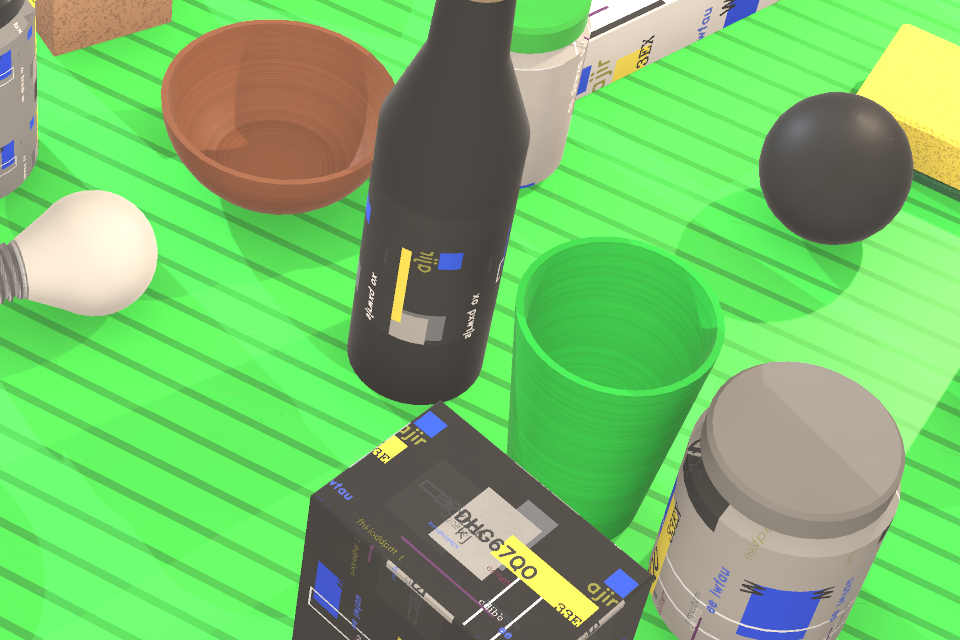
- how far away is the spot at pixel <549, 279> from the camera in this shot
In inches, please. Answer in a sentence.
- The photo places the spot at pixel <549, 279> at a depth of 34.3 inches.
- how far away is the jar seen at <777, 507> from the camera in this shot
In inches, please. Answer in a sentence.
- The photo places the jar seen at <777, 507> at a depth of 31.8 inches.
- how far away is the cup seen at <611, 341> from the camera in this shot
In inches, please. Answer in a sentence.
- The photo places the cup seen at <611, 341> at a depth of 35.7 inches.
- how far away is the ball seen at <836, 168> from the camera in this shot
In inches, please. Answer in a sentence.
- The photo places the ball seen at <836, 168> at a depth of 39.3 inches.
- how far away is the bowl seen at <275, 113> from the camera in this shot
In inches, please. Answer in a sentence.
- The photo places the bowl seen at <275, 113> at a depth of 41.2 inches.
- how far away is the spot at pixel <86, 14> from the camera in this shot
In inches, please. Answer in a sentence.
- The photo places the spot at pixel <86, 14> at a depth of 41.5 inches.
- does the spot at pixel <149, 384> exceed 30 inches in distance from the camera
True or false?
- True
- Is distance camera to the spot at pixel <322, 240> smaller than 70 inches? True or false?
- True
